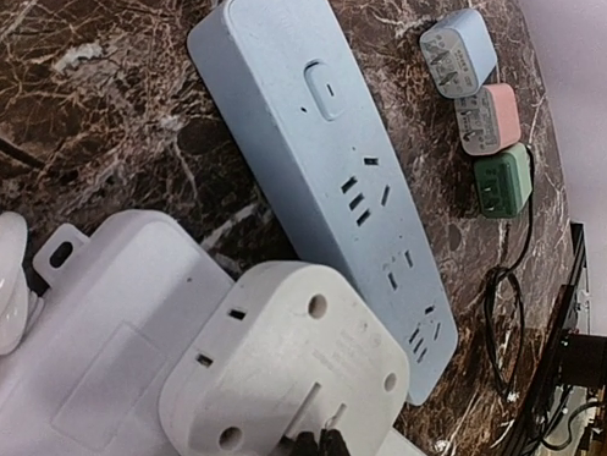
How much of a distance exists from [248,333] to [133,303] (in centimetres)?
2.5

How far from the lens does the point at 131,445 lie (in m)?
0.079

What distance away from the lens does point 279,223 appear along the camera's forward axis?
0.486ft

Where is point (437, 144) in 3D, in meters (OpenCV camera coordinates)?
(0.075, -0.047, 0.224)

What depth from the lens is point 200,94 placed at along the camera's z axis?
12.6 cm

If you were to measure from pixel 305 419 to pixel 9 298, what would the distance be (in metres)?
0.071

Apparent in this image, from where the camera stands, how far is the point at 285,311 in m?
0.089

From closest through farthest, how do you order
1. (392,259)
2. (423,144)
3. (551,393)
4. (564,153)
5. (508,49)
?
(392,259) → (423,144) → (508,49) → (551,393) → (564,153)

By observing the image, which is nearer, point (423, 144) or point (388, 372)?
point (388, 372)

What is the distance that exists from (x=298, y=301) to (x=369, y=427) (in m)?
0.048

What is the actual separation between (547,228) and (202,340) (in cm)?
40.5

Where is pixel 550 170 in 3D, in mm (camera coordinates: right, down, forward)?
(265, -61, 394)

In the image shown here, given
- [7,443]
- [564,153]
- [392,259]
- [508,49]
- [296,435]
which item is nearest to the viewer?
[7,443]

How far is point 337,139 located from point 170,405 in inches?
3.54

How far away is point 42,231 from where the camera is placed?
95 millimetres

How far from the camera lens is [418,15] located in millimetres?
214

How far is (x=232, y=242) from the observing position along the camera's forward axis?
0.136m

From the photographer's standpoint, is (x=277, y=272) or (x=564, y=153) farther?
(x=564, y=153)

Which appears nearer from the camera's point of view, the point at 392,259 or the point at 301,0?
the point at 301,0

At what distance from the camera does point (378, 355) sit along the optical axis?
0.109 m

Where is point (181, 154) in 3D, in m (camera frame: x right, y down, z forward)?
(-0.037, -0.022, 0.123)

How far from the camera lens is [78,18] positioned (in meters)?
0.097

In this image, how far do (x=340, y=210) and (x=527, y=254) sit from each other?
0.281m
